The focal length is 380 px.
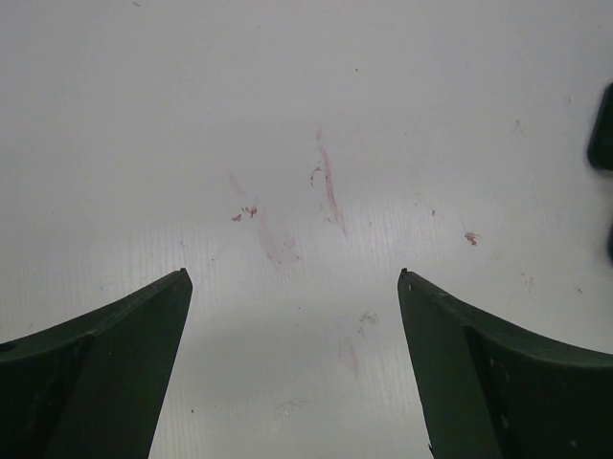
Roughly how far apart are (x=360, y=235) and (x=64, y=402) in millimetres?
310

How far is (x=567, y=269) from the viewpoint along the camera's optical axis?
15.95 inches

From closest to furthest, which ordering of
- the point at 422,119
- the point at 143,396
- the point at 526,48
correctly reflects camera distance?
the point at 143,396 < the point at 422,119 < the point at 526,48

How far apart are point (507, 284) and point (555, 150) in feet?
0.57

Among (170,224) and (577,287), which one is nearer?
(170,224)

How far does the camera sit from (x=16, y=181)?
31.8 centimetres

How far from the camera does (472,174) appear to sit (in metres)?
0.40

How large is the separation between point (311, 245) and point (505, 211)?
0.713 ft

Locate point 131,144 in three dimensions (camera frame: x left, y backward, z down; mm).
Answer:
(162, -340, -82)

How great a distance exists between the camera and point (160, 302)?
122mm

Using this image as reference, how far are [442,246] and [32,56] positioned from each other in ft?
1.40

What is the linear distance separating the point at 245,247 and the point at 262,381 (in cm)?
11.9

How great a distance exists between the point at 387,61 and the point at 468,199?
17.3cm

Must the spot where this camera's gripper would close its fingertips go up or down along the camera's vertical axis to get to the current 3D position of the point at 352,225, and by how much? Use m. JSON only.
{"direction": "up", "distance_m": 0.027}

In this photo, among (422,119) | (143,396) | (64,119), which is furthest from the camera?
(422,119)

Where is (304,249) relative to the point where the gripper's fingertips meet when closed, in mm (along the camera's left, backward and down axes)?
(-2, -205, -5)

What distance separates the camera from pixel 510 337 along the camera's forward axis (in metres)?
0.08

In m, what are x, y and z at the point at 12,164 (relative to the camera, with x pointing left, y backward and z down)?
(0.255, -0.319, -0.060)

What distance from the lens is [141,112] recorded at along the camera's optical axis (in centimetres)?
34.7

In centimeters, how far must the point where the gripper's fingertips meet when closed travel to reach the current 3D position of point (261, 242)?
20.2

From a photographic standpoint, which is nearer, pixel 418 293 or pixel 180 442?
pixel 418 293

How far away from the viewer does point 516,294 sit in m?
0.39

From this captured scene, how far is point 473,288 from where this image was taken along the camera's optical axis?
38.0 cm

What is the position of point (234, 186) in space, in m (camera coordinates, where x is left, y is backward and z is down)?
(0.070, -0.351, -0.044)

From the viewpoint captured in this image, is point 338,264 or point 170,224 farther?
point 338,264

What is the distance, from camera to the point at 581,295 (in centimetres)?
40.3

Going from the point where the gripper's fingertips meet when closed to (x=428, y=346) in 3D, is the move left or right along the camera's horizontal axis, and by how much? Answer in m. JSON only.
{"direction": "right", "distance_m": 0.043}
